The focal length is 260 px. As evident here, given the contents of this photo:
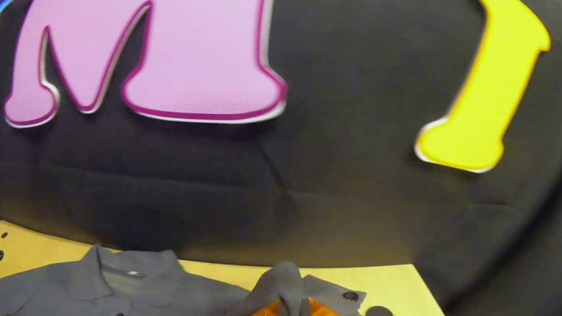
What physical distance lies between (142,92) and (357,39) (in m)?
0.177

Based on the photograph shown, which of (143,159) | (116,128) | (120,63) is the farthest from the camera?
(143,159)

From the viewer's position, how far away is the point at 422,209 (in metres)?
0.309

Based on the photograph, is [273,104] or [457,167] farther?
[457,167]

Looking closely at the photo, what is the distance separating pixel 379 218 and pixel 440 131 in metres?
0.157

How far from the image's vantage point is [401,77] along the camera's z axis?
0.191m

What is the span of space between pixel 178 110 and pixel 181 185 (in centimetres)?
10.5

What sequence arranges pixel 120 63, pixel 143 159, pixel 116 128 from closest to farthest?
pixel 120 63 < pixel 116 128 < pixel 143 159

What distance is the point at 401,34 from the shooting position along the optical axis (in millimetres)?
166

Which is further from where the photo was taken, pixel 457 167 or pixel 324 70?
pixel 457 167

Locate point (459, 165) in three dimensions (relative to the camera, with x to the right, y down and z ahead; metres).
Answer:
(0.218, 0.003, 0.257)

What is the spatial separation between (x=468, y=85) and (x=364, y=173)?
0.517 ft

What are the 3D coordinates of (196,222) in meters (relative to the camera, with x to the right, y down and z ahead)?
(-0.112, 0.093, 0.309)

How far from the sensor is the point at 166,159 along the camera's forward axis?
0.236 metres

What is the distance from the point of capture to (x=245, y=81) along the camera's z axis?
0.190 metres

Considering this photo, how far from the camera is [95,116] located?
0.631 ft

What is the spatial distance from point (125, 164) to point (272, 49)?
195 mm

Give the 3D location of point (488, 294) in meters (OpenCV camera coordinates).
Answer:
(0.508, 0.348, 0.370)

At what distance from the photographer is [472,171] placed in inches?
10.39

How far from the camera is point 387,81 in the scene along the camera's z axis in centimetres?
19.4

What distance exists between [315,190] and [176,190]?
0.156 m

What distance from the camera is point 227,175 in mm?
256

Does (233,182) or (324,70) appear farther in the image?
(233,182)
